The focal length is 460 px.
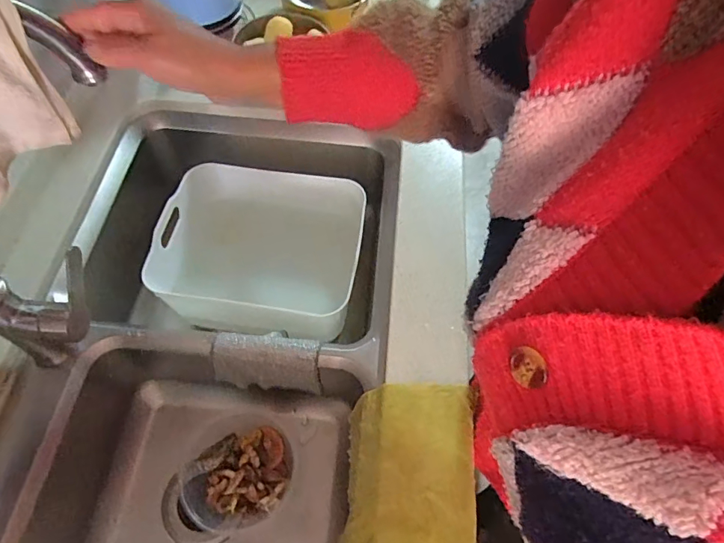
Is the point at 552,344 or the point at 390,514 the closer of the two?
the point at 552,344

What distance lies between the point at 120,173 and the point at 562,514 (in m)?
0.720

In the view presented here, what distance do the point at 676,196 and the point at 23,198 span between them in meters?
0.748

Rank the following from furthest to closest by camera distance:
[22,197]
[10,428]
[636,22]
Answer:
1. [22,197]
2. [10,428]
3. [636,22]

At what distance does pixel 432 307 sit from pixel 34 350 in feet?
1.537

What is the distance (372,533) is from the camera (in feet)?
1.506

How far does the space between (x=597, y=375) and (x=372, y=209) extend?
57.9 centimetres

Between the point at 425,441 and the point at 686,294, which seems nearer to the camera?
the point at 686,294

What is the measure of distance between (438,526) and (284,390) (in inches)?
10.95

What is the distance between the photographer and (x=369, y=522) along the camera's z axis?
46.8 centimetres

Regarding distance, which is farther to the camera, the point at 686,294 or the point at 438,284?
the point at 438,284

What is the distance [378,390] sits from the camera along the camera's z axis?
0.531 m

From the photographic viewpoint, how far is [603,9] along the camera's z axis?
0.222 metres

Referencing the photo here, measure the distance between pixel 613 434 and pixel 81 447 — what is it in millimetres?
668

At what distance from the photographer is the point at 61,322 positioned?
469 millimetres

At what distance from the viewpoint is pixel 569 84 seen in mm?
243

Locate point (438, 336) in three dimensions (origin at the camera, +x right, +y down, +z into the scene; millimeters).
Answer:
(93, 79, 558)

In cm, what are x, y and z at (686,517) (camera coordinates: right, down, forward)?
(13.3, 10.1, 18.9)

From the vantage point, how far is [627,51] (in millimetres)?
225

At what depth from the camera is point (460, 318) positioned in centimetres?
57.2

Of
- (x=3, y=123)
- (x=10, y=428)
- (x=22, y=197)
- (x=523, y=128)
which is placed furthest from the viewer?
(x=22, y=197)

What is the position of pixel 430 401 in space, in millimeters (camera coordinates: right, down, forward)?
(76, 145, 514)

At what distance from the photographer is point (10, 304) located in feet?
1.519
